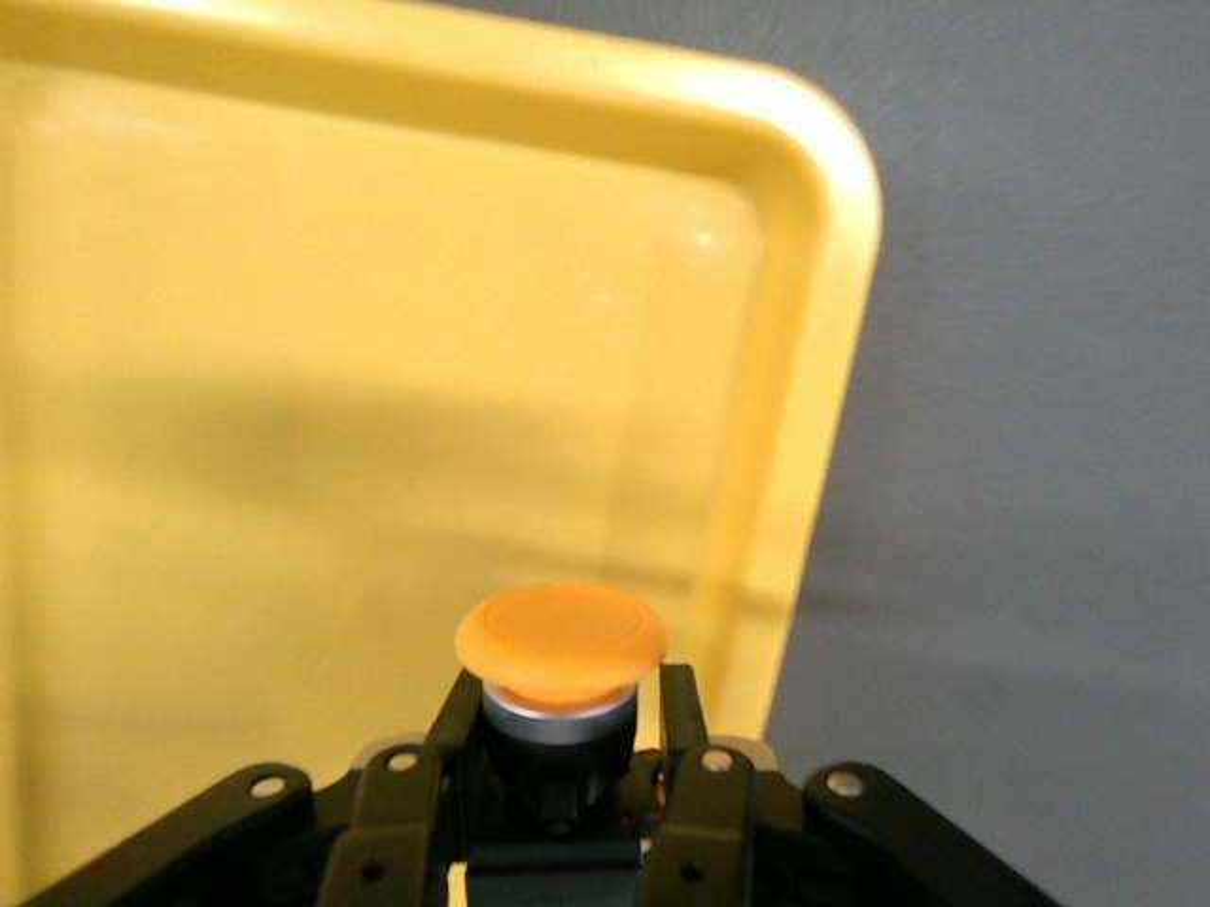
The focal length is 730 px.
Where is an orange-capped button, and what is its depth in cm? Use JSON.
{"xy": [560, 647], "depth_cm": 13.1}
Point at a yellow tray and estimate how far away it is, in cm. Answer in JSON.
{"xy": [409, 312], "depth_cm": 21.4}
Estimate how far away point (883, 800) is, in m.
0.104
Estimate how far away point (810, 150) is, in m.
0.180
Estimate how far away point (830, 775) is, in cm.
11.0
